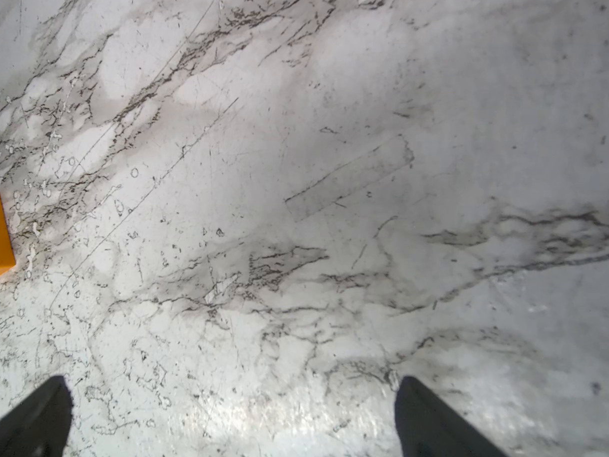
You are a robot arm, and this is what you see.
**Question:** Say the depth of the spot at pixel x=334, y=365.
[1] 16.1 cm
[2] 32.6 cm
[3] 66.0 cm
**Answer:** 1

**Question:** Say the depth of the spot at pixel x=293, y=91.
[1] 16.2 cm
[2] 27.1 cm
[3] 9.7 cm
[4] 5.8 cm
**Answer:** 1

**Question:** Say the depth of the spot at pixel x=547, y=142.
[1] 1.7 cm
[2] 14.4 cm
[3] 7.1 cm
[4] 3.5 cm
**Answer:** 2

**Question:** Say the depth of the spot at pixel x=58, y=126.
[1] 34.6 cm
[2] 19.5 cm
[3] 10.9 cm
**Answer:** 2

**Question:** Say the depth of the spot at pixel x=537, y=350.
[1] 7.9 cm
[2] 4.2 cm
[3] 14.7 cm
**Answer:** 3

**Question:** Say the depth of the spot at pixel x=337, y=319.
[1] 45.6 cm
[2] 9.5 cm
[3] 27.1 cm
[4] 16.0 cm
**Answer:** 4

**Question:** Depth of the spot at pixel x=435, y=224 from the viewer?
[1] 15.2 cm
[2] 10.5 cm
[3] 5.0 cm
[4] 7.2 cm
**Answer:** 1

